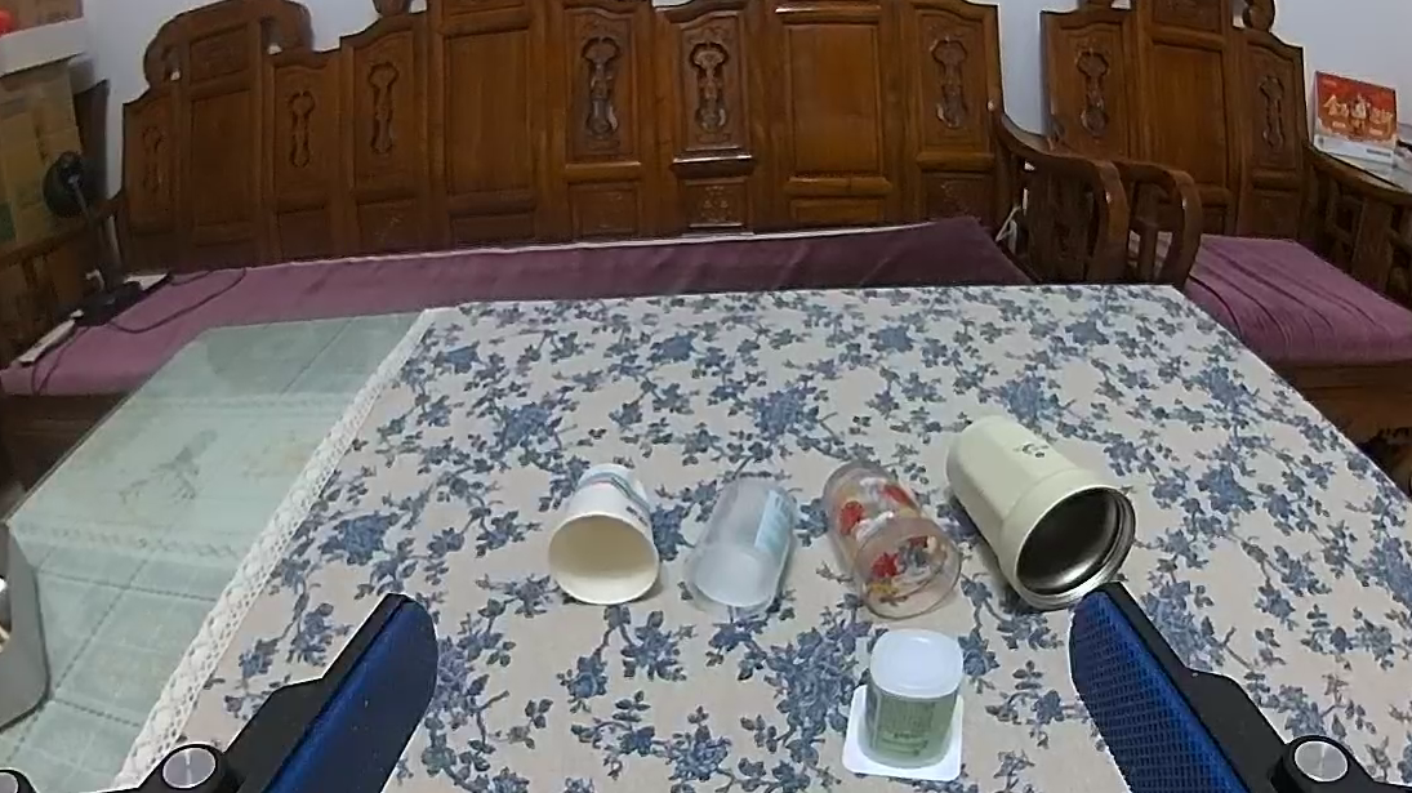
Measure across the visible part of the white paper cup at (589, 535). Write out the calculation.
Actual size ≈ 6.4 cm
Edge pixels: (551, 538), (651, 531)
Apparent size = √((651 - 551)² + (538 - 531)²) = 100 px
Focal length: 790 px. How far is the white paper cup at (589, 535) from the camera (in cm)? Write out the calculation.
Distance = focal length · actual size / apparent size = 790 · 6.4 / 100 = 50.6 cm
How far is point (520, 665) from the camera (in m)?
0.45
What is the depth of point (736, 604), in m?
0.49
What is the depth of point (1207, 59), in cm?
148.4
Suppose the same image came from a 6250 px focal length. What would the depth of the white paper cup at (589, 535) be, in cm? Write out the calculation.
Distance = focal length · actual size / apparent size = 6250 · 6.4 / 100 = 400.0 cm
